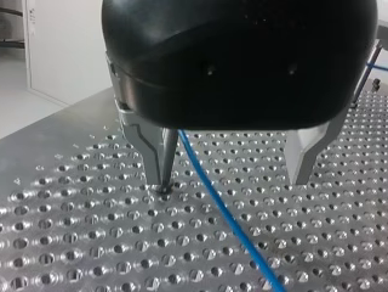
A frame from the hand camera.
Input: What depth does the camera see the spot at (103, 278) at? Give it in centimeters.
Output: 21.3 centimeters
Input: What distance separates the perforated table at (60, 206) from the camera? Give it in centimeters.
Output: 25.3 centimeters
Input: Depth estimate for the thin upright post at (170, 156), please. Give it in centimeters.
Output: 27.0 centimeters
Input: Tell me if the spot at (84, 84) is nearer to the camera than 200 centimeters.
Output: Yes
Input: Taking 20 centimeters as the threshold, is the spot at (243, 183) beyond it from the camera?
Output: Yes
